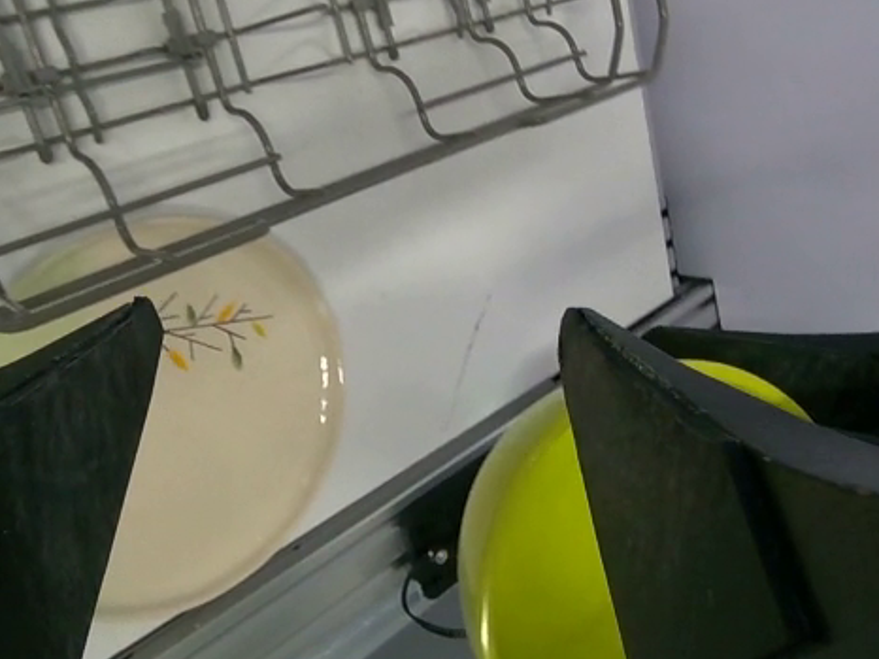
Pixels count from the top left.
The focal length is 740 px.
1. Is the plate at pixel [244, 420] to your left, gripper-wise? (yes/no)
yes
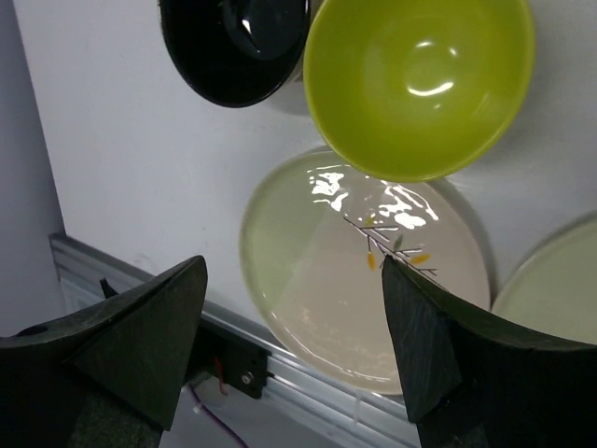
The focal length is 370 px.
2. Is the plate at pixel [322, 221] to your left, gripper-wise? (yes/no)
no
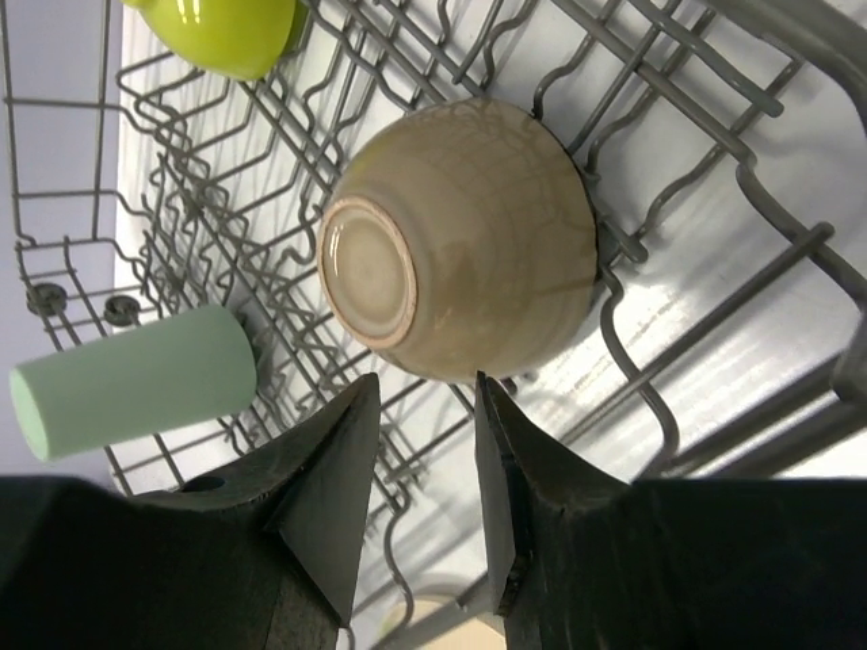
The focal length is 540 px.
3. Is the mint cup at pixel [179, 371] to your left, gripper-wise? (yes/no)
yes
